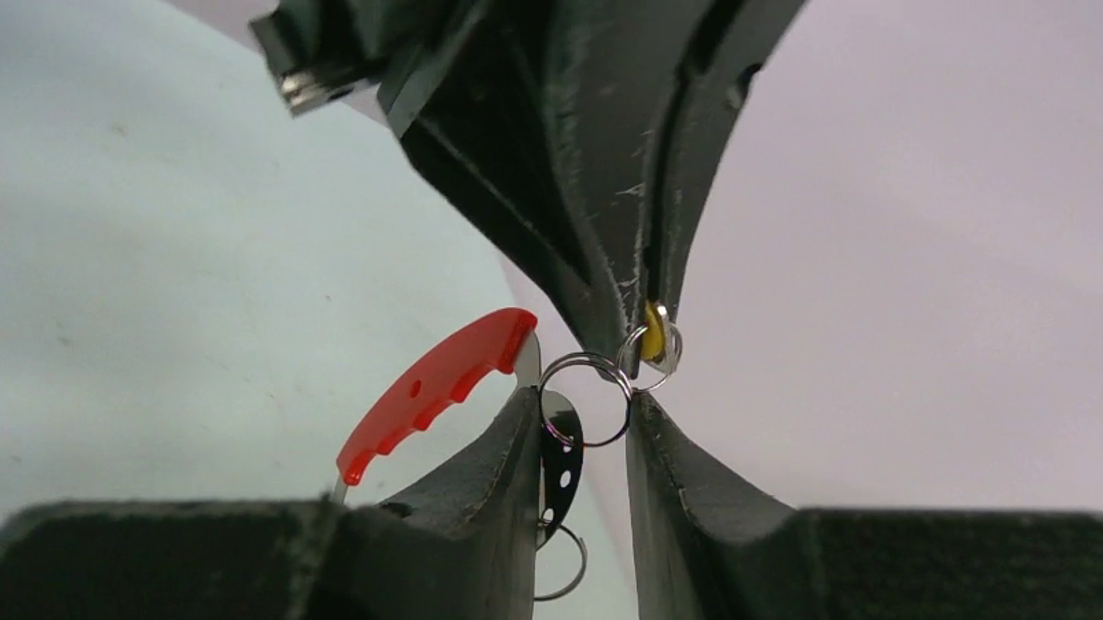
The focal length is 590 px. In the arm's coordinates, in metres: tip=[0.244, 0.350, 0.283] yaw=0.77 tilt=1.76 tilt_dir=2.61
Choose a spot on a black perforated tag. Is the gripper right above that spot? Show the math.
Black perforated tag: pixel (559, 467)
Going straight down, the gripper lands: below the image
Gap right in the image ≈ 0.000 m
Gap up in the image ≈ -0.021 m, after correcting for the viewing angle (in raw pixels, the point is above the landing spot)
Image right, in the arm's axes = (cos(yaw), sin(yaw)) = (cos(0.77), sin(0.77)) = (0.718, 0.696)
Image up, in the arm's axes = (-sin(yaw), cos(yaw)) = (-0.696, 0.718)
Move = gap right * image right + gap up * image up = 0.000 * (0.718, 0.696) + (-0.021) * (-0.696, 0.718) = (0.015, -0.015) m
New position = tip + move = (0.244, 0.350) + (0.015, -0.015) = (0.259, 0.335) m
Length of the move = sqrt(0.015^2 + (-0.015)^2) = 0.021 m
Lined up (within 0.02 m)? 0.021 >= 0.02, so no
